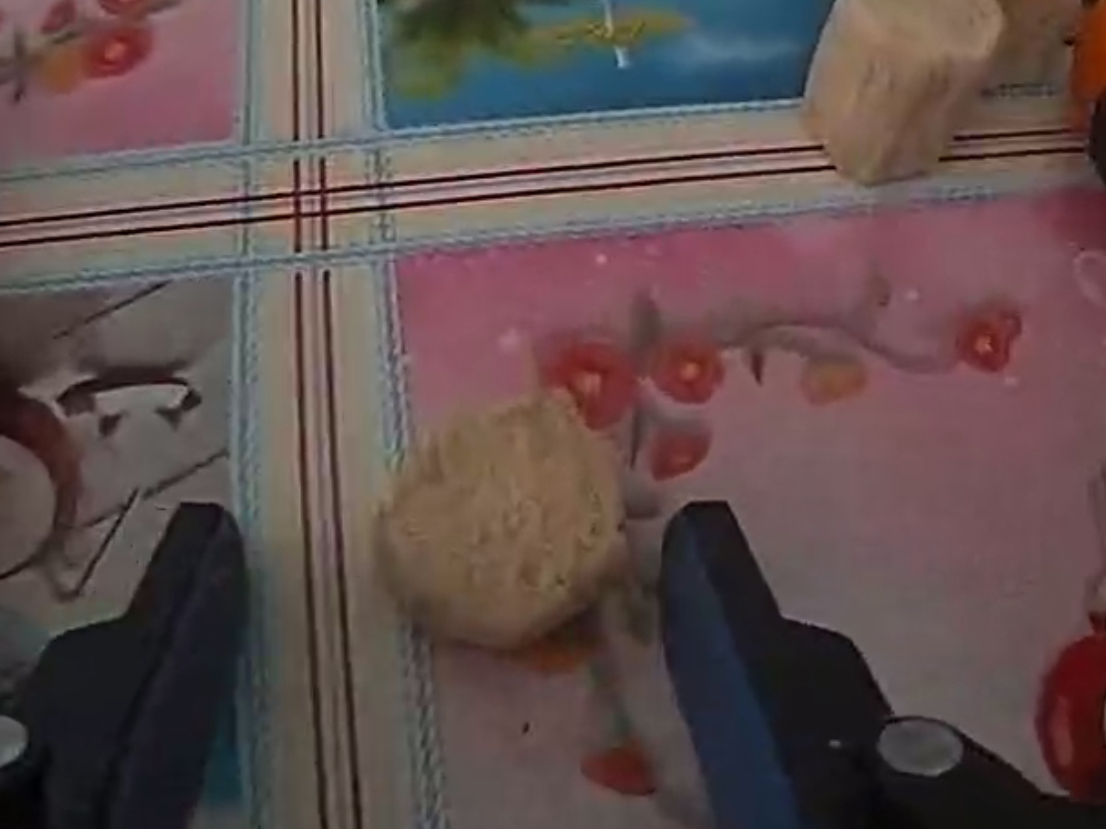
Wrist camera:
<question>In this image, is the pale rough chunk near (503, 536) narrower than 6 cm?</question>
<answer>yes</answer>
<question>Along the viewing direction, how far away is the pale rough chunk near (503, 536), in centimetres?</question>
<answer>approx. 11.6 cm</answer>
